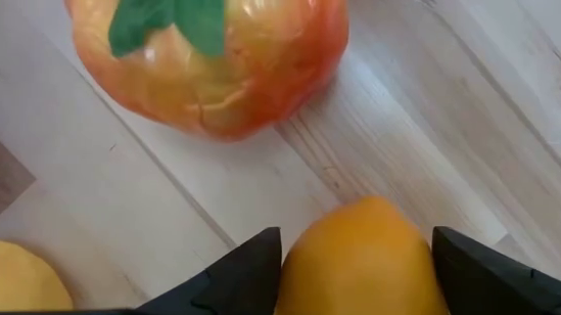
The correct sideways move for the gripper to avoid the orange fruit located at (218, 96) is to the right.
best vertical move in the frame to get away from the orange fruit located at (218, 96): down
